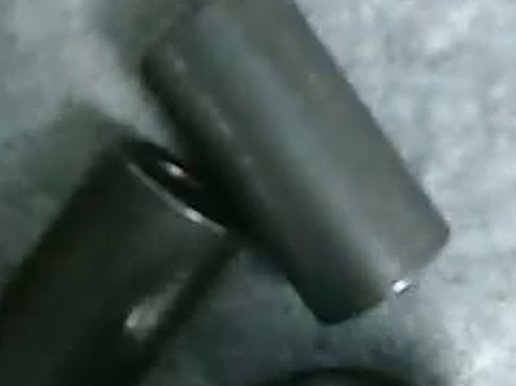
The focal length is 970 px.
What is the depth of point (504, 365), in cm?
10.6
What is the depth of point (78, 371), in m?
0.091
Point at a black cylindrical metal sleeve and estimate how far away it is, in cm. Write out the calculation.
Position in the image: (245, 74)
Opposite edges: (197, 8), (391, 294)
Span in the image = √((391 − 197)² + (294 − 8)²) = 346 px
True span ≈ 3.1 cm
Distance from the camera = focal length × true span / span in the image = 970 × 3.1 / 346 = 8.7 cm
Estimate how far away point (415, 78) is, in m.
0.098
